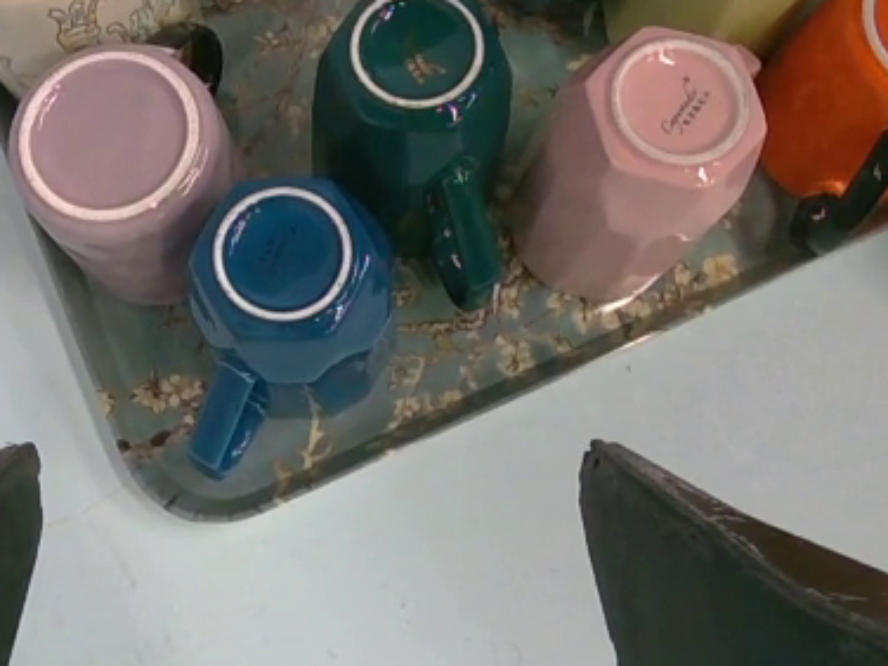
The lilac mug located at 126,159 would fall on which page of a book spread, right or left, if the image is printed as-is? Left
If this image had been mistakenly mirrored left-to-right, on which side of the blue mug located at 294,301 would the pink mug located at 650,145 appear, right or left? Left
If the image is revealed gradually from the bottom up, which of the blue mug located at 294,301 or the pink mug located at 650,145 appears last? The pink mug
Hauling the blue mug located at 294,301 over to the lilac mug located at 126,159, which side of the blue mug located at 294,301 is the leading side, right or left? Left
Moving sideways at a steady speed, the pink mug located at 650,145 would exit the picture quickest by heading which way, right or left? Right
